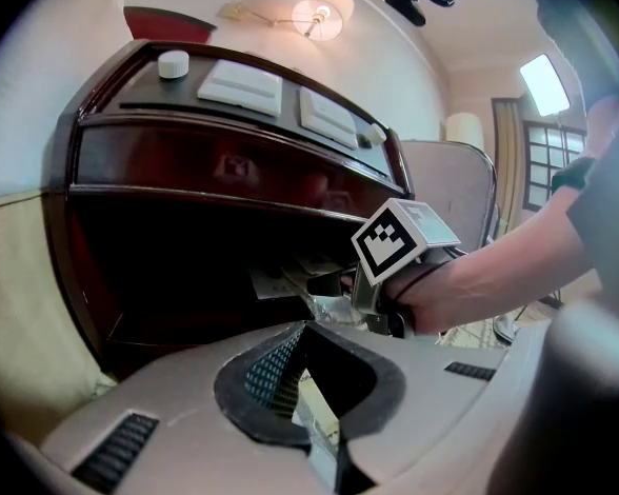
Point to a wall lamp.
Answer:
(324, 11)

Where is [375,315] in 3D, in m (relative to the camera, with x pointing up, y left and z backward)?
(-0.075, -0.072, -0.163)

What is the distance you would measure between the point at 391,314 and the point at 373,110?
1.110 meters

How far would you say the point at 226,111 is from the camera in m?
0.110

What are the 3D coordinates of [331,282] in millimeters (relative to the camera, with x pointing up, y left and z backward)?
(-48, -30, -215)

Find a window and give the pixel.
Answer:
(540, 161)

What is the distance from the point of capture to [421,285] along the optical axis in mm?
132

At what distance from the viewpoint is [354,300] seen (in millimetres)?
170

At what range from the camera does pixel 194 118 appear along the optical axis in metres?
0.093

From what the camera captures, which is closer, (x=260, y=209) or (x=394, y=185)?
(x=260, y=209)

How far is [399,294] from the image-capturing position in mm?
145

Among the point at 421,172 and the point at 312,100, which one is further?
the point at 421,172

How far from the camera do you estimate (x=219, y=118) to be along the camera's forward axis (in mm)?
107

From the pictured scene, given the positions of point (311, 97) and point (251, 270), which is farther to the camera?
point (251, 270)

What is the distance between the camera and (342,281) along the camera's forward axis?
20.5 centimetres

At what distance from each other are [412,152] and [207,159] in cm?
73.9

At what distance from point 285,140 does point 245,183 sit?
0.059 m

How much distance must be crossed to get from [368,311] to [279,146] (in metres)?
0.190

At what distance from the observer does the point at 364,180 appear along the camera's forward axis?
0.203 meters
